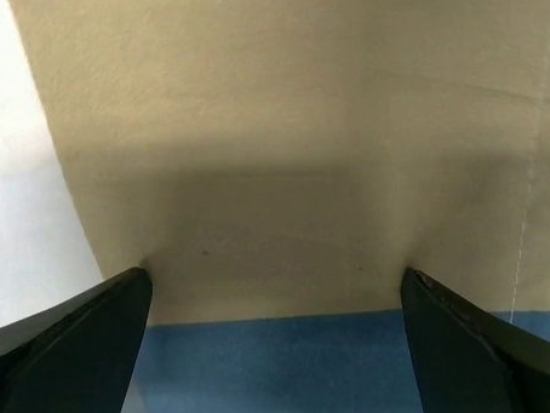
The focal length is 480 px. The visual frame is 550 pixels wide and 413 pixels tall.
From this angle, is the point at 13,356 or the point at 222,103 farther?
the point at 222,103

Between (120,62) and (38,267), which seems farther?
(38,267)

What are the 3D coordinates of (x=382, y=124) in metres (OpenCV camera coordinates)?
(0.028, -0.021, 0.124)

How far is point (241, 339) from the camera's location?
0.157 metres

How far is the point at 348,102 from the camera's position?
0.122 metres

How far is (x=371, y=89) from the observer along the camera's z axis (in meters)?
0.120

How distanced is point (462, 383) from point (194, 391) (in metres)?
0.104

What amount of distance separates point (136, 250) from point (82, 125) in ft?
0.129

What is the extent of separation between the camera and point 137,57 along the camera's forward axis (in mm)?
122

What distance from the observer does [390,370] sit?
15.7 centimetres

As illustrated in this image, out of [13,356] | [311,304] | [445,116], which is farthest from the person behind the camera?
[311,304]

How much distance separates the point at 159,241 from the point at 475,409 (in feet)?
0.316

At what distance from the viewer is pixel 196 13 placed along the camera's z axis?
0.383 ft

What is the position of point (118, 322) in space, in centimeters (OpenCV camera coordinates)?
(-4.1, 3.0, 12.4)

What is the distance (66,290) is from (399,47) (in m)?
0.123

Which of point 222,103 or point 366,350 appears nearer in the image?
point 222,103

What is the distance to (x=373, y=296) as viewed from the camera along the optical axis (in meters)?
0.146

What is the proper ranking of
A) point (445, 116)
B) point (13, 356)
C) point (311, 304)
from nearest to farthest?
1. point (13, 356)
2. point (445, 116)
3. point (311, 304)

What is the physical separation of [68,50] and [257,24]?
48 mm

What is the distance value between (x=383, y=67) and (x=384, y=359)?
94mm

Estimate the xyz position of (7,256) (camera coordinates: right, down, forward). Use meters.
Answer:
(-0.083, 0.016, 0.149)

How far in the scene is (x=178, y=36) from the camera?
4.69 inches

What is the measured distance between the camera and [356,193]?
0.433 ft
